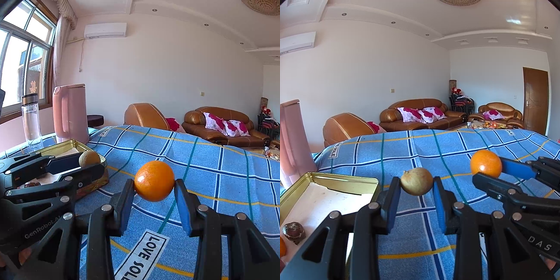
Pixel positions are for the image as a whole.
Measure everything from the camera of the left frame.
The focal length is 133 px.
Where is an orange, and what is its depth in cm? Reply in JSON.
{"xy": [154, 180], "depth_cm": 10.6}
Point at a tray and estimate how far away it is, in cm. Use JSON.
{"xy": [74, 144], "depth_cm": 34.9}
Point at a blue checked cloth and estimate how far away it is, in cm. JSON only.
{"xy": [227, 172], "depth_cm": 27.7}
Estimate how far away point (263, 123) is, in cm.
267.5
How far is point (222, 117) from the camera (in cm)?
252.5
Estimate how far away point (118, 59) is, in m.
1.98
